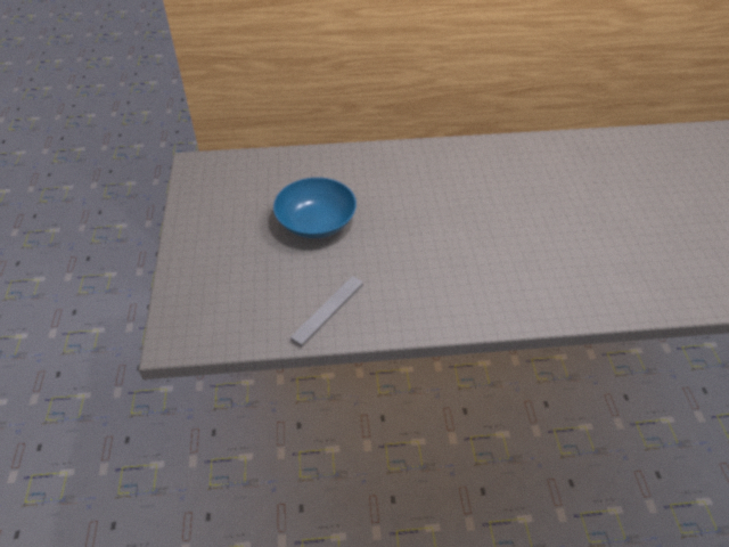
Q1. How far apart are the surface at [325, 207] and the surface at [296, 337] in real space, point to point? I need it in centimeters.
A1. 30

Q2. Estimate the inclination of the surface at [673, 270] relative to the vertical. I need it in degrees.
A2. 90

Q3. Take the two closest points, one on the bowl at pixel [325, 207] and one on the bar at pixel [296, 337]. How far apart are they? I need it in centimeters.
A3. 9

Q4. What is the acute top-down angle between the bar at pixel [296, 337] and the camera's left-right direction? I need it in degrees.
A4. 53

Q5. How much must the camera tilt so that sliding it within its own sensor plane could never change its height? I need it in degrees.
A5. 42

